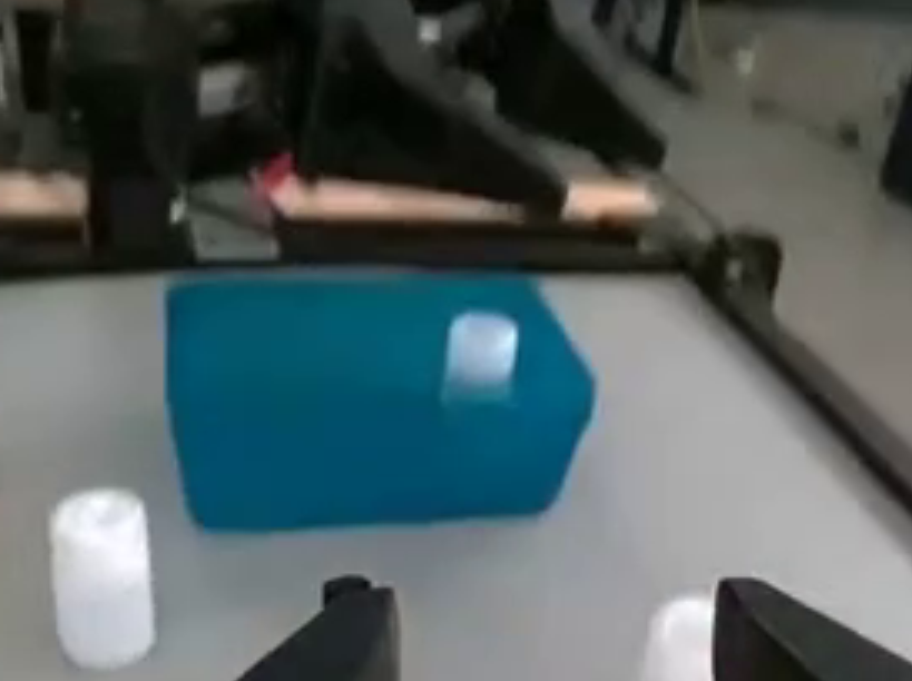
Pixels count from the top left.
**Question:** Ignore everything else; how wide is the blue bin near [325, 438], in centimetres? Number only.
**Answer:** 18.4

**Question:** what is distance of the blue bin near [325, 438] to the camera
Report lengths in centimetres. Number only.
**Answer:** 46.8

